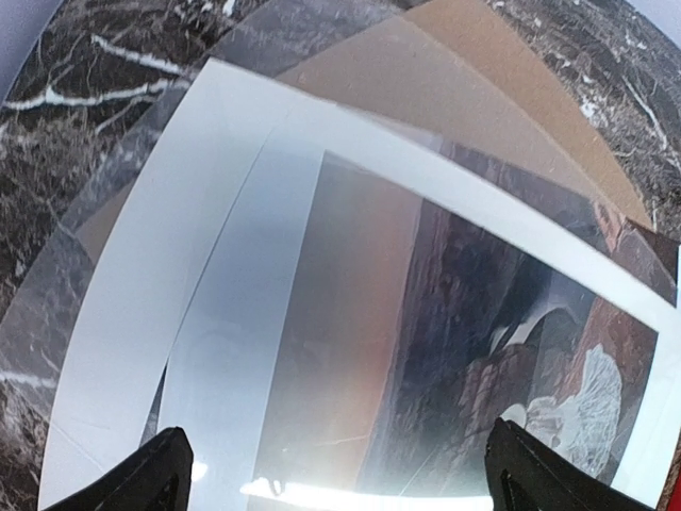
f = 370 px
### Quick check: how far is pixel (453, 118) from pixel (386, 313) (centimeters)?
~11.5 cm.

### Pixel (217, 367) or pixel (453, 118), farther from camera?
Pixel (453, 118).

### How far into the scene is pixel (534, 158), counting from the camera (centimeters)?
~19.4 cm.

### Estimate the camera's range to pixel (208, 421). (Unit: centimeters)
~14.9 cm.

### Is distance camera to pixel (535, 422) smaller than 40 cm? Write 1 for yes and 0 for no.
1

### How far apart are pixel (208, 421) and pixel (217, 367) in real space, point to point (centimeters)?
~2.6 cm.

